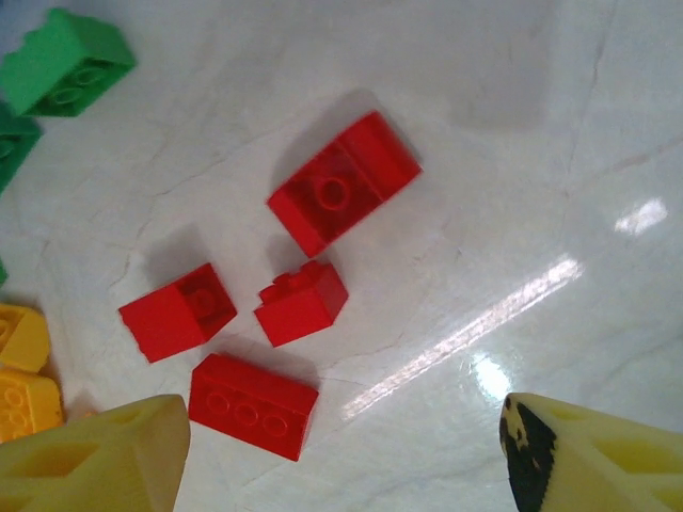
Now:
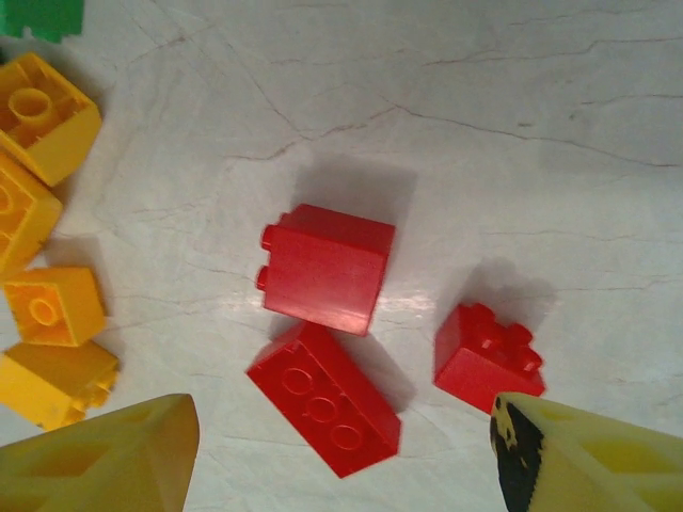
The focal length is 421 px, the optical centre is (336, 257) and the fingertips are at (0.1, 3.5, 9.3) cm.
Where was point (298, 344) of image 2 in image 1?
[202, 377]
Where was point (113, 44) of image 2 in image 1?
[23, 270]
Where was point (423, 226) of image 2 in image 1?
[223, 250]
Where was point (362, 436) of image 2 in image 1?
[283, 419]
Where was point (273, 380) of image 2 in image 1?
[205, 412]
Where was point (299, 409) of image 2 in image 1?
[234, 423]
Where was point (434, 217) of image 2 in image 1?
[222, 239]
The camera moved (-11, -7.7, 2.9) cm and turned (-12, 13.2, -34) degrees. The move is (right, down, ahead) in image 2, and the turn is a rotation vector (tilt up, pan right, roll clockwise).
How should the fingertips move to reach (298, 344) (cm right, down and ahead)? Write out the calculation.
Match in image 1: (202, 377)
Lens distortion: small
Corrected for the turn = (202, 377) rotated by (12, -13.2, 34) degrees = (69, 165)
Shift in x = 69 - 298 = -229 px
Pixels from centre = 69 - 336 = -267 px
Depth = (focal length * move right - pixels from centre * move ahead) / shift = (421 * (-11) - (-267) * 2.9) / (-229) = (-4631 - (-774.3)) / (-229) = -3856.7 / (-229) = 16.8 cm
Right of the camera = (x - centre x) * depth / focal length = (298 - 336) * 16.8 / 421 = -1.5 cm
Down from the camera = (y - centre y) * depth / focal length = (344 - 257) * 16.8 / 421 = 3.5 cm
From the fingertips = (right, down, depth) - fingertips = (-1.5, 3.5, 16.8) - (0.1, 3.5, 9.3) = (-1.6, 0.0, 7.5) cm
Between the fingers? no
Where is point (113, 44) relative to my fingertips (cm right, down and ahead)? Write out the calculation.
Match in image 1: (23, 270)
Lens distortion: small
Corrected for the turn = (23, 270) rotated by (12, -13.2, 34) degrees = (-94, -93)
Shift in x = -94 - 113 = -207 px
Pixels from centre = -94 - 336 = -430 px
Depth = (focal length * move right - pixels from centre * move ahead) / shift = (421 * (-11) - (-430) * 2.9) / (-207) = (-4631 - (-1247)) / (-207) = -3384 / (-207) = 16.3 cm
Right of the camera ~ -8.7 cm
Down from the camera ~ -8.4 cm
From the fingertips = (right, down, depth) - fingertips = (-8.7, -8.4, 16.3) - (0.1, 3.5, 9.3) = (-8.8, -11.9, 7.0) cm
Between the fingers? no
